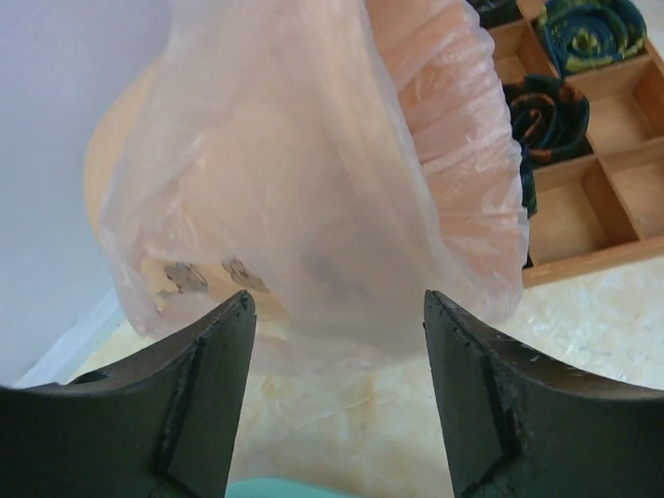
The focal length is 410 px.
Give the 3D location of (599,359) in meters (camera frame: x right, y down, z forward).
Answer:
(0.220, 0.092, 0.337)

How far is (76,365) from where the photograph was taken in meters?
0.44

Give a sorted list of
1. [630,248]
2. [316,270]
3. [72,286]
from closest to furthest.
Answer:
[316,270] → [630,248] → [72,286]

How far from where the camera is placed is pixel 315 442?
0.36 metres

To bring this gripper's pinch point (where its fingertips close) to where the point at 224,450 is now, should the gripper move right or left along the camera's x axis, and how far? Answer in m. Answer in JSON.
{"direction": "left", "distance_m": 0.032}

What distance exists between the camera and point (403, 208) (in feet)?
0.51

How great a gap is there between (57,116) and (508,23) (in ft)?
1.37

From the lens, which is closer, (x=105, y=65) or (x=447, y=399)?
(x=447, y=399)

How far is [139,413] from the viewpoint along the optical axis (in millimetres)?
64

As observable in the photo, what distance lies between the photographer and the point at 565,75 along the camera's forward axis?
0.38 meters

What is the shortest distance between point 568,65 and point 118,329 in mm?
528

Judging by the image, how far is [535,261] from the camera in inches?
14.53

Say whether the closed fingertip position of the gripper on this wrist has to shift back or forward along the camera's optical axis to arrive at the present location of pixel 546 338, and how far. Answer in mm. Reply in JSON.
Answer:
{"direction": "forward", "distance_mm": 201}

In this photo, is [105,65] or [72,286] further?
[72,286]

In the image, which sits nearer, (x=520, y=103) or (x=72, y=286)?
(x=520, y=103)

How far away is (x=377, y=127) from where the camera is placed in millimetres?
149

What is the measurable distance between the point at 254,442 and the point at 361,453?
0.10 metres

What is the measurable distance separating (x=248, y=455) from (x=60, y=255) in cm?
25.7

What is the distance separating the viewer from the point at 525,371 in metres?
0.08

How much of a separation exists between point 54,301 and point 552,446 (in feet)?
1.54

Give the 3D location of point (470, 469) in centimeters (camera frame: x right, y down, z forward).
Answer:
(3.2, 5.3, 9.7)

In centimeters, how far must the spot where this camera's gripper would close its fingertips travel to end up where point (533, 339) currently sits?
27.1

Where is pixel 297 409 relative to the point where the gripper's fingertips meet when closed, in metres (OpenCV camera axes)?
(-0.038, 0.128, 0.224)

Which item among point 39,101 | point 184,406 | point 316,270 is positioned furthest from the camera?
point 39,101

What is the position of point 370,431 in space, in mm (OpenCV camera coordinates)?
(29, 159, 354)

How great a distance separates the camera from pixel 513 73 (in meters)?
0.42

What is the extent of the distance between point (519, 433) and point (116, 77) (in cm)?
36.3
